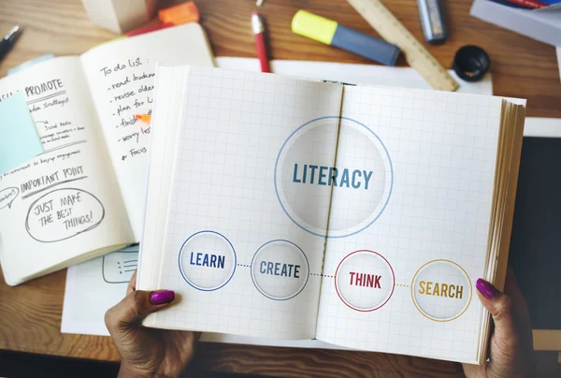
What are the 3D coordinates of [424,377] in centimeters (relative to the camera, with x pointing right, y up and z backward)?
(22, -28, -67)

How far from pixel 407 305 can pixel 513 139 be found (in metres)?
0.23

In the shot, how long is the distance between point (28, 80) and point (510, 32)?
29.3 inches

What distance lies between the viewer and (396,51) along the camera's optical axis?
678mm

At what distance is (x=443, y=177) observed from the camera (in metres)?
0.51

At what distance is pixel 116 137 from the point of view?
667mm

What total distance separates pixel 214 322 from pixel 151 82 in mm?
374

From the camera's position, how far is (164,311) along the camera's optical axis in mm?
511

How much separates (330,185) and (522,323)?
0.36m

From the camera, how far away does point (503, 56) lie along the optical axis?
2.29 feet

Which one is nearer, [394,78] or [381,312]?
[381,312]

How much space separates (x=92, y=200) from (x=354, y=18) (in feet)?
1.61

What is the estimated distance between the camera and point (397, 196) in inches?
20.2

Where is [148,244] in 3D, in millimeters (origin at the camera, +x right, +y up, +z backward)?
(-155, -65, -521)

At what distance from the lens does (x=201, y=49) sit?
0.69 m

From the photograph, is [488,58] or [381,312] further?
[488,58]

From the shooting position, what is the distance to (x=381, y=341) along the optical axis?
0.51 meters

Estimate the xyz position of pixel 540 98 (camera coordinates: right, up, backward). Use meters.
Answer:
(0.40, 0.14, -0.69)

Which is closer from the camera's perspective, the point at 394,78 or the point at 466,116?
the point at 466,116

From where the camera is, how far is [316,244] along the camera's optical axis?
52 cm

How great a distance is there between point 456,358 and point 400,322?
7cm
